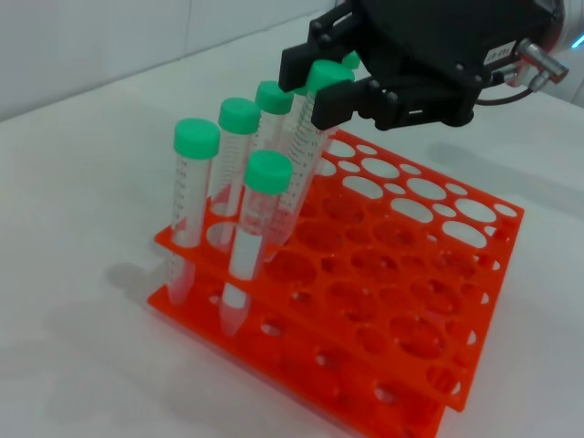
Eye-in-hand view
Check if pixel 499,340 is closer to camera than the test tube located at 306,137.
no
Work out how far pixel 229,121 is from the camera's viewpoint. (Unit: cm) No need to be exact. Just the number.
26
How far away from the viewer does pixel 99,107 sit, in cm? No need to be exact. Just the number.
46
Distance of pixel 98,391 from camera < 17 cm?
no
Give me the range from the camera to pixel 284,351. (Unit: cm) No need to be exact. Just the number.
28
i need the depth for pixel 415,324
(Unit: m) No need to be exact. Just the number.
0.27
